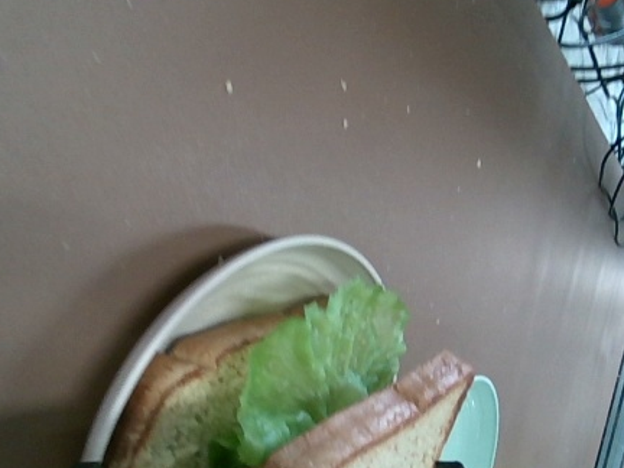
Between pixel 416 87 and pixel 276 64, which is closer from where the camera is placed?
pixel 276 64

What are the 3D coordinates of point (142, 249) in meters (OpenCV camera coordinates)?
(-0.063, 0.006, 0.207)

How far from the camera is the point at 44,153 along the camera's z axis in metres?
0.17

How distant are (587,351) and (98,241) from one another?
0.92 metres

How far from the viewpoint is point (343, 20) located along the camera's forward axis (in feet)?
0.91

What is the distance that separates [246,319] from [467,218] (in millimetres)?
250

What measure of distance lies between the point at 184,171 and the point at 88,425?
0.10m

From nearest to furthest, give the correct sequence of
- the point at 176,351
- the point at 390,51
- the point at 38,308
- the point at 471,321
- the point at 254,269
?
the point at 38,308, the point at 176,351, the point at 254,269, the point at 390,51, the point at 471,321

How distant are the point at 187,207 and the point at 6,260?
0.231ft

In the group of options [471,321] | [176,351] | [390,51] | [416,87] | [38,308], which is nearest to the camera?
[38,308]

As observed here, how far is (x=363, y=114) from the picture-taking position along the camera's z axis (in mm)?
304

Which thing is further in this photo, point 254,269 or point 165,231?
point 254,269

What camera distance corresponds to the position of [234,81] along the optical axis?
22.9 centimetres

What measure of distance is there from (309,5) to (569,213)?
1.742ft

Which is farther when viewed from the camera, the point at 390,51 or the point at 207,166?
the point at 390,51

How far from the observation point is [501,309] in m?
0.54

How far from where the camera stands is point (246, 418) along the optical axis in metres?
0.20

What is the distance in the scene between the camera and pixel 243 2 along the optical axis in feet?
0.74

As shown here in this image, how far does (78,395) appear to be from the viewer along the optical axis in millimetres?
195

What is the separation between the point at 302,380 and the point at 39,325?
0.328ft

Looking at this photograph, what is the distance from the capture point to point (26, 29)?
0.16m

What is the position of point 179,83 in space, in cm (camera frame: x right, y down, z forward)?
(-4.9, -5.5, 20.8)

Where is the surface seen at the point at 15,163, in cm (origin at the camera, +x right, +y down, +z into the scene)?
(-8.9, -2.1, 16.7)
